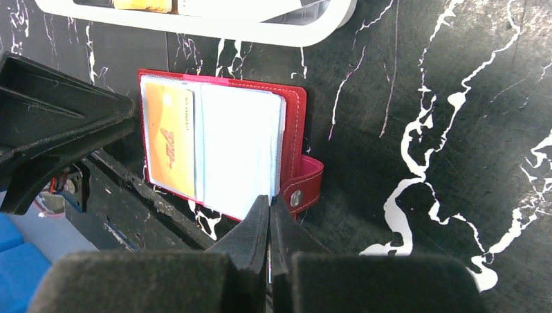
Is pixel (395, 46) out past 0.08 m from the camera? Yes.
